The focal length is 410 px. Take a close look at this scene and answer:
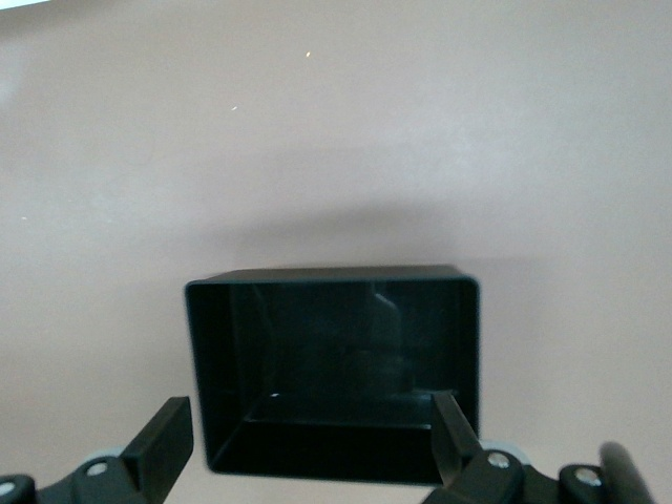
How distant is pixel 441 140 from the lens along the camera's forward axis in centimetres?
48.4

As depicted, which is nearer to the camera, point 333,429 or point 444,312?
point 444,312

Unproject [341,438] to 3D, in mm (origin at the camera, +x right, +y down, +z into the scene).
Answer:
(4, 247, 541)

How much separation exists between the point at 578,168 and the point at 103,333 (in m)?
0.681

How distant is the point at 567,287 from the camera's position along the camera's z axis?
488 millimetres

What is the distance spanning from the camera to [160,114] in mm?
535

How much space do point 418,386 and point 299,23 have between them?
0.483 m

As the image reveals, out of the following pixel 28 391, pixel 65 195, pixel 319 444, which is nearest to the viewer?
pixel 319 444

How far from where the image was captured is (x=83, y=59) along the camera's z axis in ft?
1.768

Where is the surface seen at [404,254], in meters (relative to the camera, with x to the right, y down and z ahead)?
(0.083, 0.001, 0.514)

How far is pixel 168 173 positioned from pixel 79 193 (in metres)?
0.144

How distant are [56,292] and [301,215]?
1.317 ft

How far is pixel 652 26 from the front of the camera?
0.430 metres

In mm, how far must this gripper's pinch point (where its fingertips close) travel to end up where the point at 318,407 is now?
438

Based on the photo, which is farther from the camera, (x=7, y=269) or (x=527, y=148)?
(x=7, y=269)

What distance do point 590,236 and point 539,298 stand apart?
0.306ft

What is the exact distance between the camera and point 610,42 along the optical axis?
438mm

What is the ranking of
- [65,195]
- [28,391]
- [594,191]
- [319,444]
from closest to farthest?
[594,191]
[319,444]
[65,195]
[28,391]

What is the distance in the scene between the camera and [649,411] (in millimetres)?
496

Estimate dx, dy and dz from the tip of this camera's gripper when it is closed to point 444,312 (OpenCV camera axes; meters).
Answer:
(0.145, 0.015, 0.352)

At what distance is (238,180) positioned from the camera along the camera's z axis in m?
0.532

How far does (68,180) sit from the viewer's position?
0.572 metres

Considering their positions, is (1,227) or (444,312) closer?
(444,312)

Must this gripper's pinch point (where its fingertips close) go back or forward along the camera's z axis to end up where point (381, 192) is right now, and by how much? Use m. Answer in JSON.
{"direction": "forward", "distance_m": 0.342}

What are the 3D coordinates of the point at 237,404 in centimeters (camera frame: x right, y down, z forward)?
(-14.2, 21.3, 57.0)

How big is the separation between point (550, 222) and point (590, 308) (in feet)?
0.383

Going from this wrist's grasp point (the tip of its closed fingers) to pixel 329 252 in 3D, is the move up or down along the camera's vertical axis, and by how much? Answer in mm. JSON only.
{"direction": "up", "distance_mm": 61}
